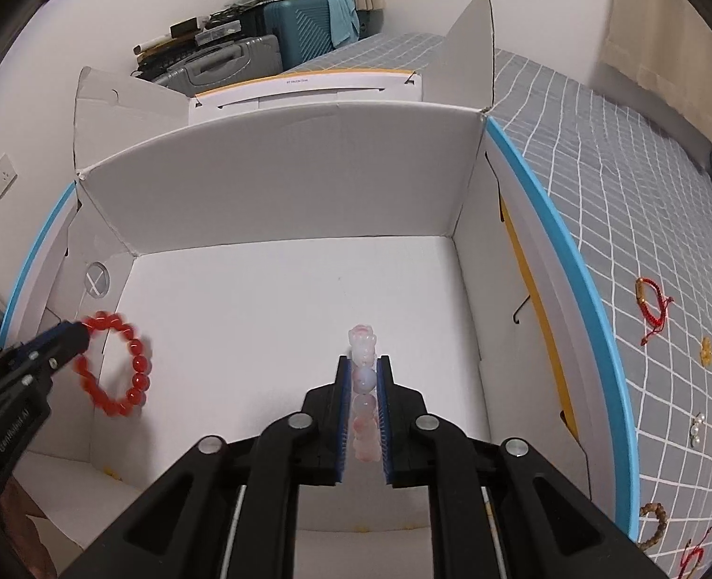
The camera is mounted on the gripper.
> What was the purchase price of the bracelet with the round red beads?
The price of the bracelet cannot be determined from the photo.
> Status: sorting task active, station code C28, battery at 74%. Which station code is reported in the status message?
The reported station code is C28.
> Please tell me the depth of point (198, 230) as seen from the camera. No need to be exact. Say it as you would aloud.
twenty-three centimetres
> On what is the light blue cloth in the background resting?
The light blue cloth is draped over a teal suitcase.
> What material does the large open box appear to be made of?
Cardboard
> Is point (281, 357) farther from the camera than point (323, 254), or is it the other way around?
point (323, 254)
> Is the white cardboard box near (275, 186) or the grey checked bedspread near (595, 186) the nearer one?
the white cardboard box
